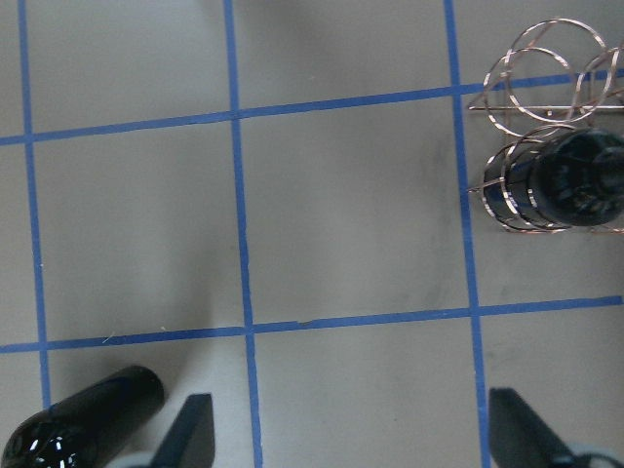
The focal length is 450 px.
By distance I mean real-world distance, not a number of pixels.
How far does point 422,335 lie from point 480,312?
6.6cm

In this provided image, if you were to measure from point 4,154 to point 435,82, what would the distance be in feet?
1.628

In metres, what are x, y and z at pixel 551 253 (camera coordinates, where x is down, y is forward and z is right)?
(0.024, 0.474, 0.246)

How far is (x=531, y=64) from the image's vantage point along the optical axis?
1.566 ft

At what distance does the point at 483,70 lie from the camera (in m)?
0.481

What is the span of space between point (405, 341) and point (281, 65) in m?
0.330

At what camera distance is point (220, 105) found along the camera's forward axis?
0.501 meters

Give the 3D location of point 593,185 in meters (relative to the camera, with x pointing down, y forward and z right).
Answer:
(-0.030, 0.298, 0.183)

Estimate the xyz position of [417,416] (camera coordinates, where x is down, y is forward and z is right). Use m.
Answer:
(0.199, 0.482, 0.107)

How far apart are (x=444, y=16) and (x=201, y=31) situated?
0.267 metres

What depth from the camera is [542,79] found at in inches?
18.76

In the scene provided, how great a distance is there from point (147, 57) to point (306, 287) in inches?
12.39

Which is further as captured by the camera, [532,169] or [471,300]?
[471,300]

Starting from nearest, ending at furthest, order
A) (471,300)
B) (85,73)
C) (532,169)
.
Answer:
(532,169) → (471,300) → (85,73)

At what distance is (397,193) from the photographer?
486mm

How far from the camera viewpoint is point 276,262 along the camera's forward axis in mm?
495

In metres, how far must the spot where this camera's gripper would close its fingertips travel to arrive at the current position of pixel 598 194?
0.242

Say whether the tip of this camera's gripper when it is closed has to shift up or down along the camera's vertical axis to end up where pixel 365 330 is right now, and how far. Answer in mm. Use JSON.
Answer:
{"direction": "down", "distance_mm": 47}

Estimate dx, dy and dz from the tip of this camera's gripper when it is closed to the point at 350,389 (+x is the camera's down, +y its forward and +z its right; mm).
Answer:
(111, 328, 24)

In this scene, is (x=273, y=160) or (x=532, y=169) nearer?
(x=532, y=169)

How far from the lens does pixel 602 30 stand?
0.472 meters

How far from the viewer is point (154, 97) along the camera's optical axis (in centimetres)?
50.7

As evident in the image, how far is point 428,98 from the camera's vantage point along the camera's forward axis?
485 millimetres

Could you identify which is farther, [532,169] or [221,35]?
[221,35]

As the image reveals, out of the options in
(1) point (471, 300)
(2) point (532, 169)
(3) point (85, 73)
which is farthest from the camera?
(3) point (85, 73)

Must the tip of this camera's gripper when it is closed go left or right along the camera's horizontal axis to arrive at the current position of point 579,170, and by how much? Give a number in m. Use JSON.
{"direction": "right", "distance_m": 0.166}

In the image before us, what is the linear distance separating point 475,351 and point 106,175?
1.478ft
